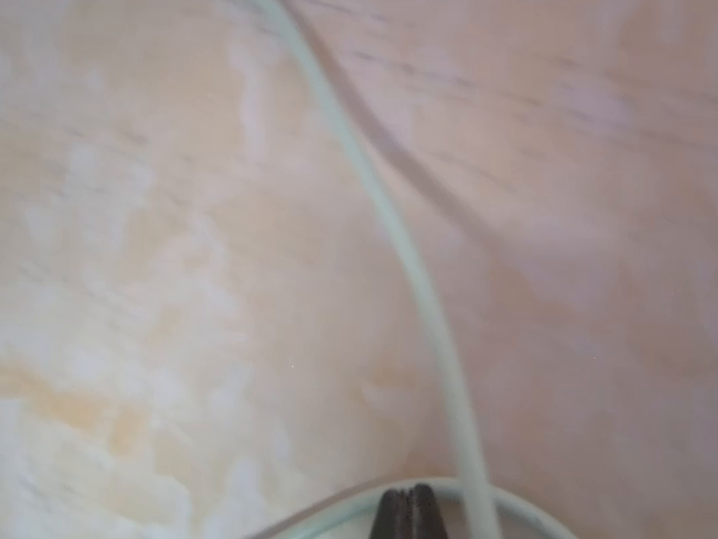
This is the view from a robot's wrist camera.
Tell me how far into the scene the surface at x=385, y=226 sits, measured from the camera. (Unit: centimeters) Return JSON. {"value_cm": 10.6}
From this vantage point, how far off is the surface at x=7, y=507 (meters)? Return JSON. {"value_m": 0.128}
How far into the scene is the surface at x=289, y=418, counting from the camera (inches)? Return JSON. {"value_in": 4.3}
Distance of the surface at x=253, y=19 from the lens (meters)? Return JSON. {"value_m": 0.118}
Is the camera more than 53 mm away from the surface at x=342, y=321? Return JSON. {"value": true}
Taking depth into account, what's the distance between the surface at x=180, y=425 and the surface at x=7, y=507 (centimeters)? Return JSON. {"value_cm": 5.2}
